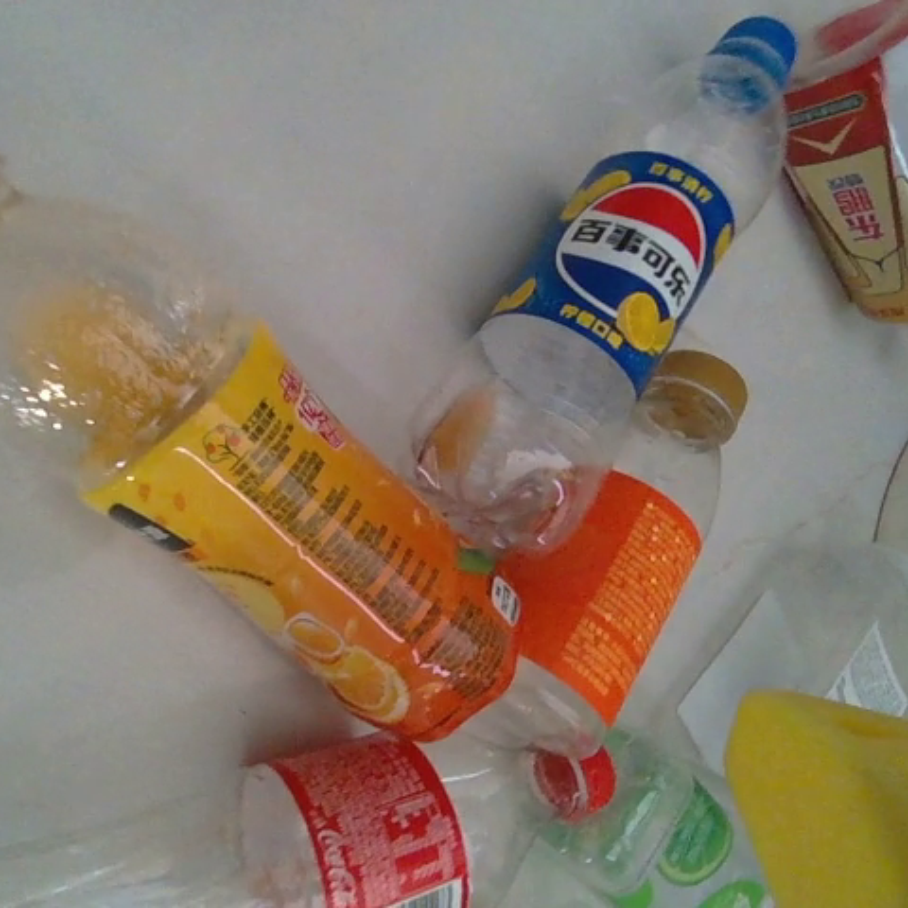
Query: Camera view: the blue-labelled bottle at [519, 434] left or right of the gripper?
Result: right
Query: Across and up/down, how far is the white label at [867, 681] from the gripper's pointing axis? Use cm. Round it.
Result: 23 cm to the right; 17 cm down
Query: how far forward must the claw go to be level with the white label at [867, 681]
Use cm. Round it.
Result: about 19 cm
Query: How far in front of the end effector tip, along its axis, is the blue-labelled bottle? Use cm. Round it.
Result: about 14 cm
